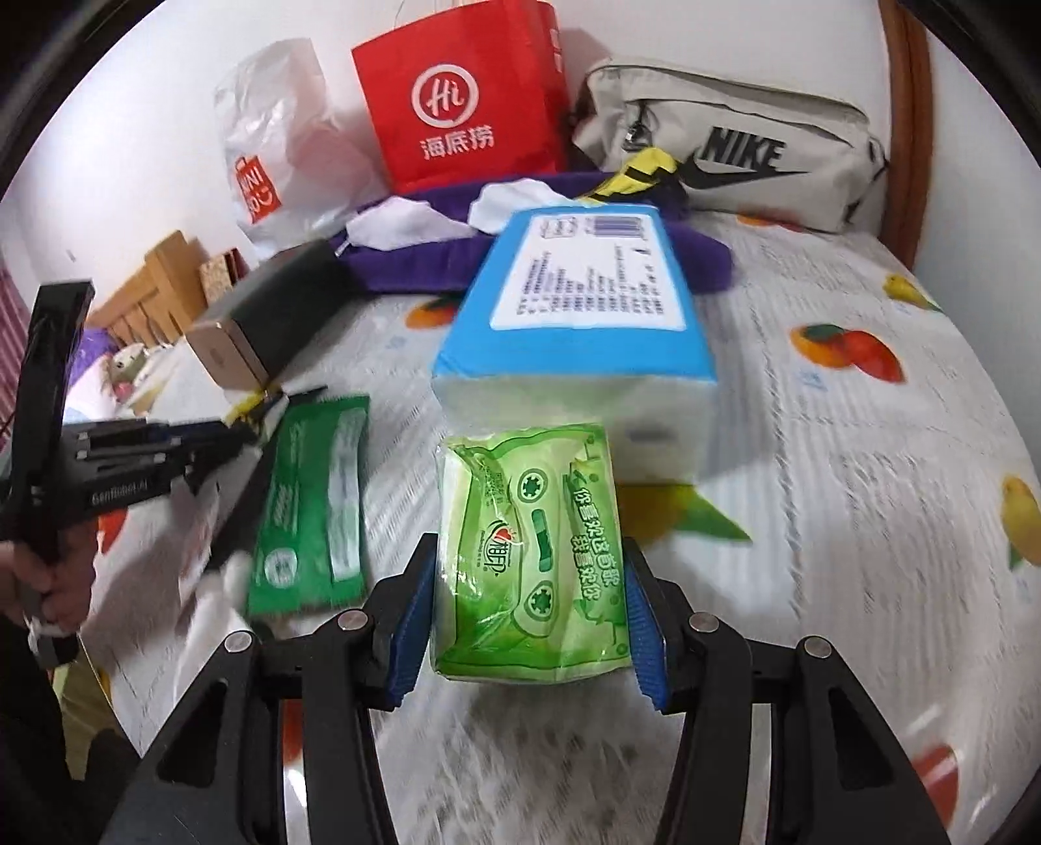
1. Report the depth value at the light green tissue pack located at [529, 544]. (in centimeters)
Depth: 10.2 centimeters.
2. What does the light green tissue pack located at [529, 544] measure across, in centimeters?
4.9 centimeters
